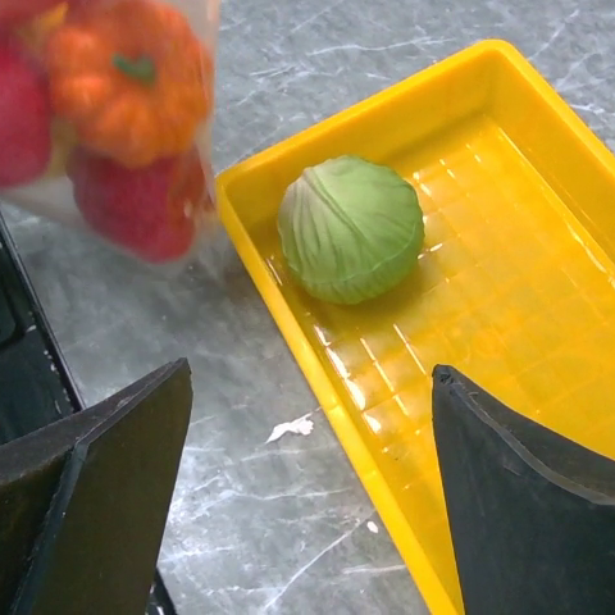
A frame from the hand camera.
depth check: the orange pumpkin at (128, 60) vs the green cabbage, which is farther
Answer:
The green cabbage
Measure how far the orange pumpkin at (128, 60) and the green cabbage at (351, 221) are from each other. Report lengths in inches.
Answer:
~5.8 inches
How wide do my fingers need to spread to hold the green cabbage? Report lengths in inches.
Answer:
~3.7 inches
